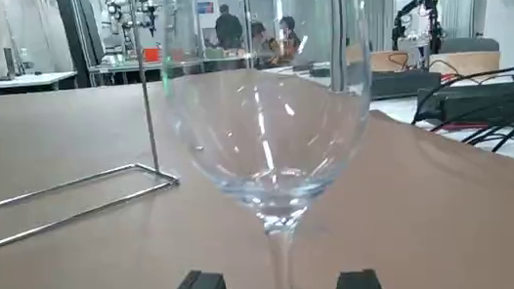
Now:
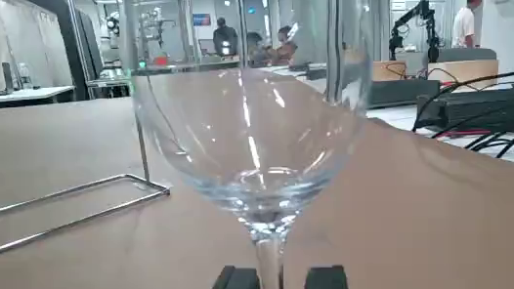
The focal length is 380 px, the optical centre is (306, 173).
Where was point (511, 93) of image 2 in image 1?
[510, 87]
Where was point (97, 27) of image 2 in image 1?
[97, 12]
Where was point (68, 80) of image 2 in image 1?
[69, 66]
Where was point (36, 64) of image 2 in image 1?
[37, 50]
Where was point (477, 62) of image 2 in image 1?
[479, 54]
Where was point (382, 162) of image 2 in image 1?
[382, 155]
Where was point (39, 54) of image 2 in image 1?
[40, 39]
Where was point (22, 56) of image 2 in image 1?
[24, 41]
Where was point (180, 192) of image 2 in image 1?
[192, 184]
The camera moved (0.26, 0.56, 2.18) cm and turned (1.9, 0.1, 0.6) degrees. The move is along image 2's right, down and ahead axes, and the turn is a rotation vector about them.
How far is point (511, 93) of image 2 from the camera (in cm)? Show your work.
Match in image 1: (510, 87)
Lens distortion: small
Corrected for the turn = (510, 87) rotated by (-1.9, -0.1, -0.6) degrees = (507, 98)
Disparity in y = 98 − 93 = 5 px, too small to triangulate
Estimated depth ≈ 70.9 cm
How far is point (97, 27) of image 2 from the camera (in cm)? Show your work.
Match in image 1: (97, 12)
Lens distortion: small
Corrected for the turn = (97, 12) rotated by (-1.9, -0.1, -0.6) degrees = (97, 29)
Disparity in y = 29 − 27 = 2 px, too small to triangulate
Estimated depth ≈ 508.2 cm
